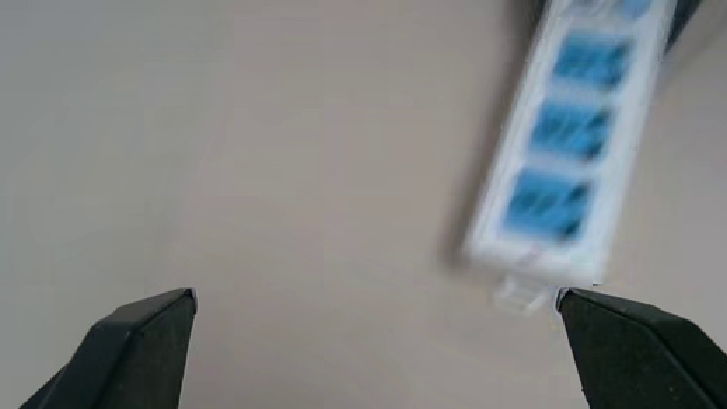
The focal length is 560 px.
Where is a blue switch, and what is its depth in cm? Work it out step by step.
Location: (549, 206)
Opposite edges: (511, 198), (586, 215)
Size in pixels = sqrt((586 - 511)^2 + (215 - 198)^2) = 77 px
True size: about 3.2 cm
Depth = focal length * true size / size in pixels = 560 * 3.2 / 77 = 23.3 cm
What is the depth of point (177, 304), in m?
0.093
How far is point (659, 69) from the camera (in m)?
0.303
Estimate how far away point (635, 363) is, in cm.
7.9
